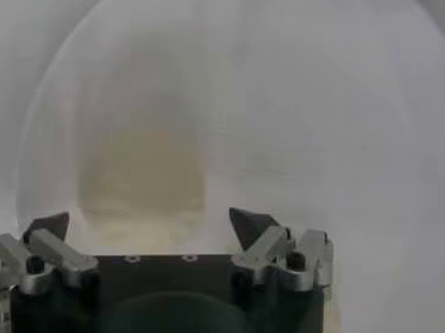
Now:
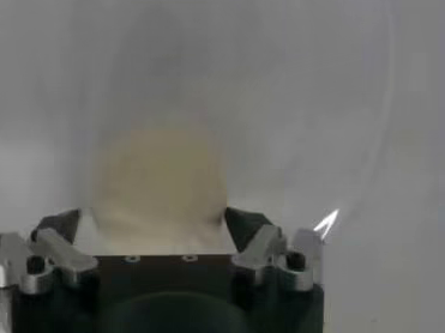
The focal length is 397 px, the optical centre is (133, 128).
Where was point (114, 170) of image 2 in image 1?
hidden
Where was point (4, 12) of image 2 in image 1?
[154, 154]
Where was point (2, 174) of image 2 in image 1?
hidden
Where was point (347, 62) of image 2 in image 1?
[442, 184]
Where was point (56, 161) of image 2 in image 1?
hidden
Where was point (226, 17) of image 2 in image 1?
[334, 149]
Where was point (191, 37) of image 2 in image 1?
[305, 168]
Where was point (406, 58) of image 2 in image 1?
out of view
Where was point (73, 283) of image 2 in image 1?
on the gripper
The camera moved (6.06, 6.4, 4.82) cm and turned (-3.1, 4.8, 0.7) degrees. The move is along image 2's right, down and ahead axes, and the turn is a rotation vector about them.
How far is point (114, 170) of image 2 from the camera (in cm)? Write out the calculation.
In image 1: hidden, so can't triangulate
Depth by eye ≈ 24.7 cm
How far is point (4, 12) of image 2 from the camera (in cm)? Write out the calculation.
In image 1: (154, 154)
Lens distortion: small
Corrected for the turn = (154, 154) rotated by (3.1, -4.8, -0.7) degrees = (121, 132)
Disparity in y = 132 - 12 = 120 px
Pixels from centre = 132 - 128 = 4 px
Depth = (focal length * move down - pixels from centre * move ahead) / disparity = (397 * 6.4 - 4 * 4.82) / 120 = (2540.8 - 19.28) / 120 = 2521.52 / 120 = 21.0 cm
